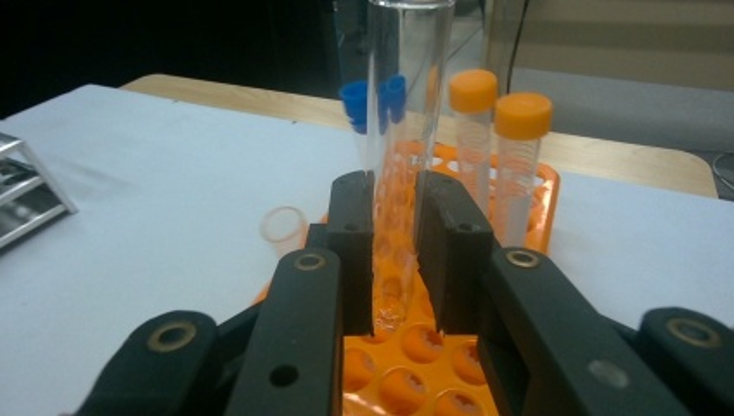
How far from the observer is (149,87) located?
1.970ft

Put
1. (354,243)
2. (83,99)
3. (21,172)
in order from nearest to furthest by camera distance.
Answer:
1. (354,243)
2. (21,172)
3. (83,99)

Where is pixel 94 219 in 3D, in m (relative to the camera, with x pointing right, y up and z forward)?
(-0.237, -0.010, 0.326)

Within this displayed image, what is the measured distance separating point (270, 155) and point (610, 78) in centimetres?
129.8

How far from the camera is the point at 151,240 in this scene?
29.9cm

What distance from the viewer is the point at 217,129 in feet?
1.424

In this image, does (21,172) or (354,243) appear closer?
(354,243)

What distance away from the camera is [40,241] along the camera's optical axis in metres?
0.307

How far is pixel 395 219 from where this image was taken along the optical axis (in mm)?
81

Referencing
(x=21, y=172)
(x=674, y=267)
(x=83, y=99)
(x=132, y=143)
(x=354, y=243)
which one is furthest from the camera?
(x=83, y=99)

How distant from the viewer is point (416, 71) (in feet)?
0.198

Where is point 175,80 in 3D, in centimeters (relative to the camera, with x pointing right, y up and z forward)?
(-31.4, 20.9, 61.7)

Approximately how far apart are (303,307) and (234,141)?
15.11 inches

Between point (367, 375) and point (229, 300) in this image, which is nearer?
point (367, 375)

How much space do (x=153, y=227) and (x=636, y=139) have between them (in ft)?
5.836

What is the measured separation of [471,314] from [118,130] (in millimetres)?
505

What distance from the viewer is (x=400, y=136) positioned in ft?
0.222

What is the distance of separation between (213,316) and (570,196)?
10.89 inches

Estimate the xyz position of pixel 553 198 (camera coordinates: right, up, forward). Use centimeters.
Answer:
(11.3, 0.6, 22.7)

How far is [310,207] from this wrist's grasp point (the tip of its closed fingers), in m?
0.209

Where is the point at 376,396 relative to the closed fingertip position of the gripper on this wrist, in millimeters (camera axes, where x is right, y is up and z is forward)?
(-5, -67, 35)

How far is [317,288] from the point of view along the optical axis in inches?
2.58

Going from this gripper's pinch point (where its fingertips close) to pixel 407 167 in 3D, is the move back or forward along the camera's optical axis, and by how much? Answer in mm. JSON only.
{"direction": "back", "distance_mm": 40}

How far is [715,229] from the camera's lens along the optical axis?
0.852ft

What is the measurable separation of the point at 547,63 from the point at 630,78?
10.14 inches

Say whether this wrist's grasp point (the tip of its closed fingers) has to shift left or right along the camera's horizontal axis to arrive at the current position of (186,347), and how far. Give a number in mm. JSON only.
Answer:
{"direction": "left", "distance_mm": 35}

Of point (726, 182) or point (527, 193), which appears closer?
point (527, 193)
